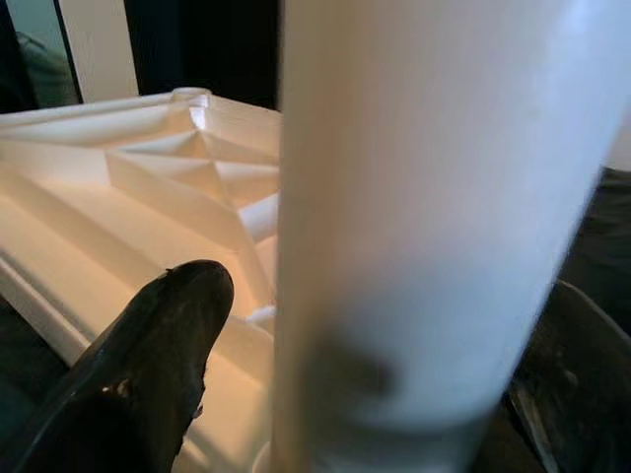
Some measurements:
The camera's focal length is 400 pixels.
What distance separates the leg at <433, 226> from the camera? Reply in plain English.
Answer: The camera is separated from the leg at <433, 226> by 50 mm.
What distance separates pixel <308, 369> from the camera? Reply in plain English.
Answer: The camera is separated from pixel <308, 369> by 61 mm.
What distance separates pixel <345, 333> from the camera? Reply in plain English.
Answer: The camera is separated from pixel <345, 333> by 56 mm.
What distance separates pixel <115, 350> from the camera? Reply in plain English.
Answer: The camera is separated from pixel <115, 350> by 62 mm.
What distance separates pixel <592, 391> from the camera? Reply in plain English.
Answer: The camera is separated from pixel <592, 391> by 61 mm.
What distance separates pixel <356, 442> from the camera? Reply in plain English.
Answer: The camera is separated from pixel <356, 442> by 63 mm.
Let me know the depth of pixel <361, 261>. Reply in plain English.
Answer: From the lens, pixel <361, 261> is about 52 mm away.
